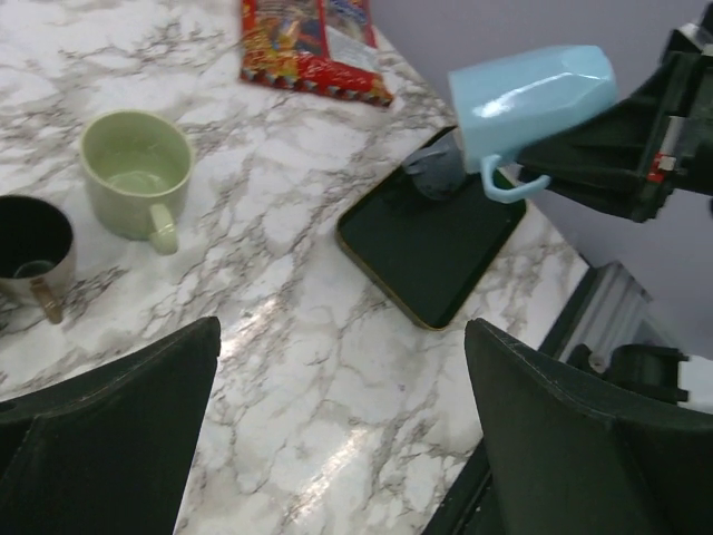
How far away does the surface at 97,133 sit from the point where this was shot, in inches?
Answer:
It's 14.3 inches away.
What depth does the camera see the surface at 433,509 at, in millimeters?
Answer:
Maybe 438 millimeters.
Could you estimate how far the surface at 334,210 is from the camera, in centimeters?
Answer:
53.6 centimeters from the camera.
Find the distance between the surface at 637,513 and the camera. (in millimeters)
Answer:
Maybe 62 millimeters.
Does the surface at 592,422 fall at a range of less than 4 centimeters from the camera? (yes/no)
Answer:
no
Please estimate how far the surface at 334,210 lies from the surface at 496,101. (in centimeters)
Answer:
It's about 27.0 centimeters.
